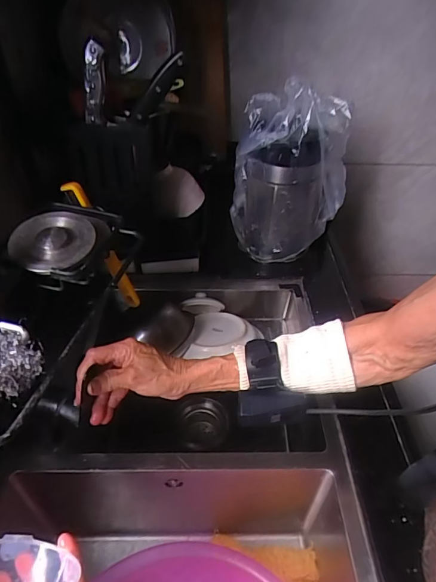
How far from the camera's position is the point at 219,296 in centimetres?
78.2

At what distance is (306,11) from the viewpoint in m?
1.012

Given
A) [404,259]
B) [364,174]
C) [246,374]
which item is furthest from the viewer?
[404,259]

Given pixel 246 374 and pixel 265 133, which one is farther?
pixel 265 133

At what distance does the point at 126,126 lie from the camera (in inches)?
23.36

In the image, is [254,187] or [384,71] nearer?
[254,187]

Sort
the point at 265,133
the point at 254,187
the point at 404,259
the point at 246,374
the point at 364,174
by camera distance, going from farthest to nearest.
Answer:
1. the point at 404,259
2. the point at 364,174
3. the point at 254,187
4. the point at 265,133
5. the point at 246,374

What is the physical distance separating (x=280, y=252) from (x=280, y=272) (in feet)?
0.175

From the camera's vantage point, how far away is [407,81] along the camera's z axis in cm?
102.8

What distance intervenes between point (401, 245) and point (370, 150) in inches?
14.72

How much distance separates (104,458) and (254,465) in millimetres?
196

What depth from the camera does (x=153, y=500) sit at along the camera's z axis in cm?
62.4

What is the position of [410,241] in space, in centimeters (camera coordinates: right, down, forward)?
(63.4, -16.3, 134.7)

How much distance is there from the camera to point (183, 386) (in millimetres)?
443

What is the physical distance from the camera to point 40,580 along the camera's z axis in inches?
11.74

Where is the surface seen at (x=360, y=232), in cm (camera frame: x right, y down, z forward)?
(47.2, -19.3, 135.1)

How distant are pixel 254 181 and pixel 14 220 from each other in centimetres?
42.4

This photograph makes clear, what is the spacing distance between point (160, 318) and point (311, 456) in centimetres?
31.4

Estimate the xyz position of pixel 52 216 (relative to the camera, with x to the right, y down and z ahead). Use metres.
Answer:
(-0.179, -0.081, 0.443)

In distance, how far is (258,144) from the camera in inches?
27.84

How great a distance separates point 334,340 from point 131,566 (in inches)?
15.31

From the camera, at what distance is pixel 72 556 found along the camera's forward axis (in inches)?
12.52

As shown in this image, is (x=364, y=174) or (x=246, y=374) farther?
(x=364, y=174)
